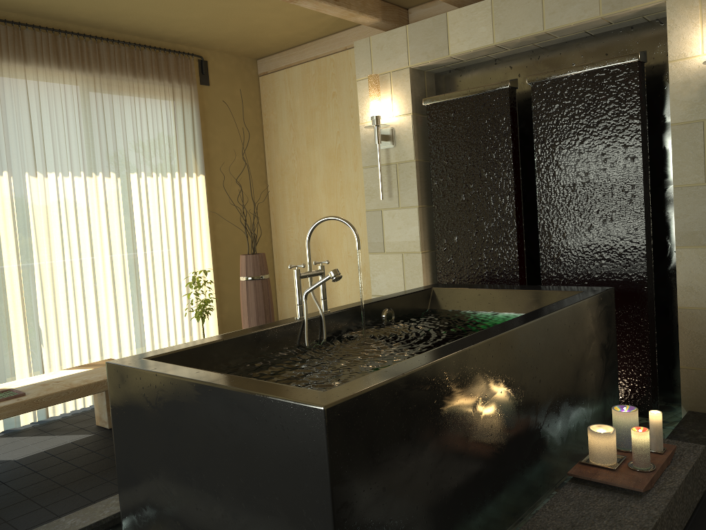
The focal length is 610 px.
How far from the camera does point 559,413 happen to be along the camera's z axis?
8.31ft

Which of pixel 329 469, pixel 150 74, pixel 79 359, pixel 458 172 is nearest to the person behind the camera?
pixel 329 469

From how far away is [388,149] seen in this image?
423 cm

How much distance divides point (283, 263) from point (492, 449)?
11.9ft

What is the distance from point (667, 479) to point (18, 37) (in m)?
4.30

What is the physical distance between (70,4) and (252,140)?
1887 millimetres

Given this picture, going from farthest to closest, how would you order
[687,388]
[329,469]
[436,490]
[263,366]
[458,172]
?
[458,172], [687,388], [263,366], [436,490], [329,469]

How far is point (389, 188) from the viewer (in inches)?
167

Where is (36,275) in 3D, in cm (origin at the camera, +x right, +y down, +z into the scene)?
(-207, 13, 400)

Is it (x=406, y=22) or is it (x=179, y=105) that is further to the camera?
(x=179, y=105)

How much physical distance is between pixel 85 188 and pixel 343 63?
2.14m

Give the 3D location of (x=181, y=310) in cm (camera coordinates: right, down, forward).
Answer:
(-135, 43, 481)

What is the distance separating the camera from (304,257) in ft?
17.5

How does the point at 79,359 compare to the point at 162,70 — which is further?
the point at 162,70

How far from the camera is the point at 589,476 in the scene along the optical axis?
2138mm

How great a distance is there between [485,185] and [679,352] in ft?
4.76

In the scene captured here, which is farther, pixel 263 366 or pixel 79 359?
pixel 79 359

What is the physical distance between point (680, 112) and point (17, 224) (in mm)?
3905

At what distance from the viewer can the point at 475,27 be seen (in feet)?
12.2

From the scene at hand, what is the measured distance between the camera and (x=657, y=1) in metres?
3.06

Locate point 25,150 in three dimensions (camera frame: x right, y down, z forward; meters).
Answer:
(-2.12, -0.68, 3.95)

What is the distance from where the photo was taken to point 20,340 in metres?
3.90

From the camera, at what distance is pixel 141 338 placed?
14.9ft
